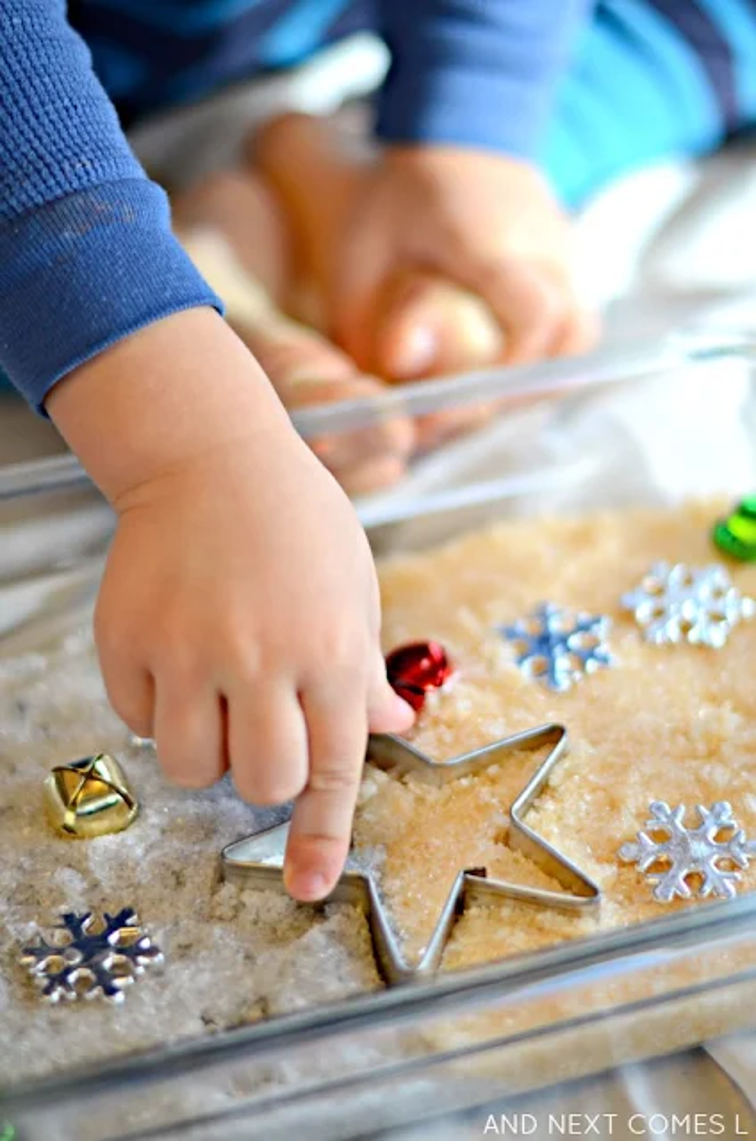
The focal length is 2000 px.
Going straight from the spot at pixel (227, 615) to the silver snowflake ornament seen at (91, 956) covers 0.080 m.
The star-shaped cookie cutter seen at (469, 883) is at a depth of 0.405 m.
From the camera's viewpoint, the farther of the red jingle bell seen at (418, 671) and the spot at pixel (136, 517) is the red jingle bell seen at (418, 671).
The distance of the red jingle bell seen at (418, 671) from the gold jingle bell seen at (90, 797) is about 0.080 m.
The range from the camera to the gold jingle bell seen at (90, 797) is 0.419 m.
Between the silver snowflake ornament seen at (91, 956) and the spot at pixel (680, 601), the one that lies farther from the camera is the spot at pixel (680, 601).
